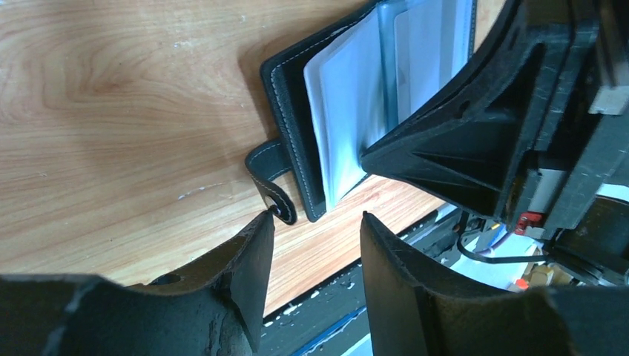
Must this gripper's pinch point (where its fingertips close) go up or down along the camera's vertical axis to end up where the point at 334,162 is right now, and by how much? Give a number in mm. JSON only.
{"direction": "up", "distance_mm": 27}

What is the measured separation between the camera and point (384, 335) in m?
0.095

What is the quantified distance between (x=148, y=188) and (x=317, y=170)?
0.082 metres

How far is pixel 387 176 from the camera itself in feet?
0.630

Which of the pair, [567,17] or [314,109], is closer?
[567,17]

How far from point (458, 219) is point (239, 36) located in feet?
1.056

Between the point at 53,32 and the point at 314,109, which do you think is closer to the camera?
the point at 53,32

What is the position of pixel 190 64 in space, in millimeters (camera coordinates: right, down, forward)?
(-50, -45, 123)

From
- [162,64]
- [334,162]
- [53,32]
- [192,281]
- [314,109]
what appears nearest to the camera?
[192,281]

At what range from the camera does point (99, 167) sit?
0.119 meters

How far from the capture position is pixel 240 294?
3.17 inches

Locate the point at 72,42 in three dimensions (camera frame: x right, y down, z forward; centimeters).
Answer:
(-7.8, -4.3, 9.9)

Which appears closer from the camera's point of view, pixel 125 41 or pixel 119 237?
pixel 125 41

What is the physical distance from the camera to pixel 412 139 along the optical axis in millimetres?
159

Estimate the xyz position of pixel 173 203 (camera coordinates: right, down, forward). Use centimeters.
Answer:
(-6.6, 1.0, 14.4)

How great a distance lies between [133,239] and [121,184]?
0.093 feet

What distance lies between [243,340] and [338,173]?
11.0cm

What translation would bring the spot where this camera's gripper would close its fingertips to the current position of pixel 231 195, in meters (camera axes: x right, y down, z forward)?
(-0.043, -0.010, 0.012)

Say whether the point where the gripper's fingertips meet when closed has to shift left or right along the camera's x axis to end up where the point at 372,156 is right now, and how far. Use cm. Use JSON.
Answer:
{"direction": "right", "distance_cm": 3.1}

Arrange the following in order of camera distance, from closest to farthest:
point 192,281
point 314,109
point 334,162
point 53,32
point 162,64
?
point 192,281
point 53,32
point 162,64
point 314,109
point 334,162

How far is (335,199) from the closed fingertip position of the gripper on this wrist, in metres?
0.043

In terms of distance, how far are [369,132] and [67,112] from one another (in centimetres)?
14.3

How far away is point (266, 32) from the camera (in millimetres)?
135

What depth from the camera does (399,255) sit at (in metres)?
0.094

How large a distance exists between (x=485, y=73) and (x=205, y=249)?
15.1 centimetres

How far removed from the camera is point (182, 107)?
128 mm

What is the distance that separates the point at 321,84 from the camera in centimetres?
14.2
